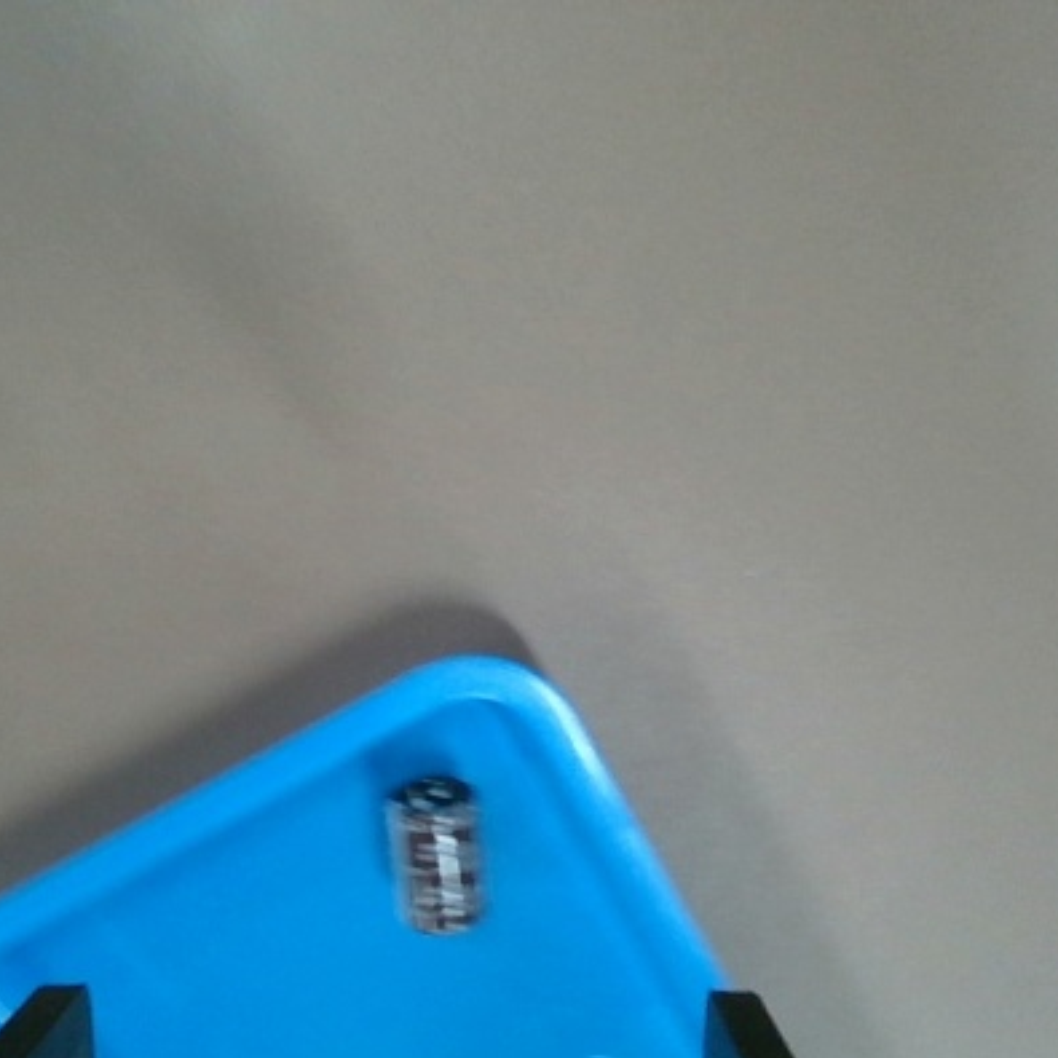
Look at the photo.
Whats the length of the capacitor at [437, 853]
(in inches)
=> About 2.1 inches.
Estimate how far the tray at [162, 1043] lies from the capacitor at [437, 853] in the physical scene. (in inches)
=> About 5.5 inches.
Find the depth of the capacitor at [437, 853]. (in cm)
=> About 34.1 centimeters.
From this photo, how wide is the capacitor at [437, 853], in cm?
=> About 2.9 centimeters.
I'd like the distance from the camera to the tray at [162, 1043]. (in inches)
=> About 15.3 inches.
